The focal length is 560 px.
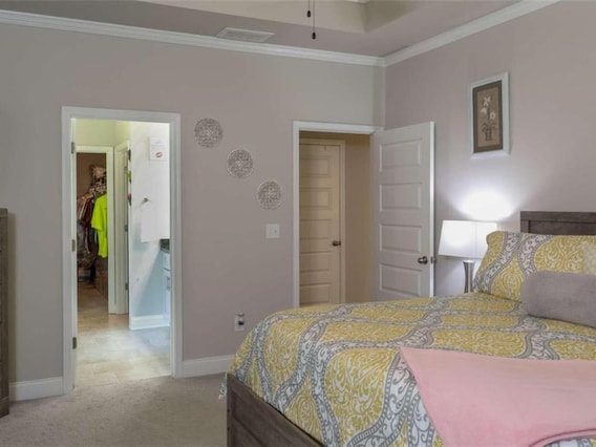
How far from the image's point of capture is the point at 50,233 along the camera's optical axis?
12.5 ft

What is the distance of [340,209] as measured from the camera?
6360 mm

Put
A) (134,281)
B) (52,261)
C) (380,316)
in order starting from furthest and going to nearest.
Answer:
1. (134,281)
2. (52,261)
3. (380,316)

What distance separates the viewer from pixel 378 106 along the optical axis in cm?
496

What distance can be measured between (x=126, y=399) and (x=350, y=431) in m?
2.45

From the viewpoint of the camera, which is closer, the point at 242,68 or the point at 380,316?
the point at 380,316

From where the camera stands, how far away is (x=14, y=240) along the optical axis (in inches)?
145

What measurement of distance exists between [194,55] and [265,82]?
61 cm

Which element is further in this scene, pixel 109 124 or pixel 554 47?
pixel 109 124

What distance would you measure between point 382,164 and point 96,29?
8.15 ft

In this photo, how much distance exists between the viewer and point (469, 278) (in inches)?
149

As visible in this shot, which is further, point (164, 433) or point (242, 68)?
point (242, 68)

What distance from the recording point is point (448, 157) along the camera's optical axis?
167 inches

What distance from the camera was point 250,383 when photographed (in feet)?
8.41

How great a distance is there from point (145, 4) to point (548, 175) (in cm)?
273

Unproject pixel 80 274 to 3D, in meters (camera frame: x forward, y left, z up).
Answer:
(8.81, 3.48, -0.81)

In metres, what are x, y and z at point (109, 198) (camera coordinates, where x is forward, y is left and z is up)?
(6.68, 2.28, 0.30)

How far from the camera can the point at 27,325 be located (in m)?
3.75

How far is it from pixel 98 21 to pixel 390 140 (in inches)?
95.5

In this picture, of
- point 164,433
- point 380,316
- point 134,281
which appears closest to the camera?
point 380,316

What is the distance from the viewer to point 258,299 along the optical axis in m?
4.51

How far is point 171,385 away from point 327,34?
2840mm

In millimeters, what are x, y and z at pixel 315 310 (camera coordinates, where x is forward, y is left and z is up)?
(2661, -82, -414)
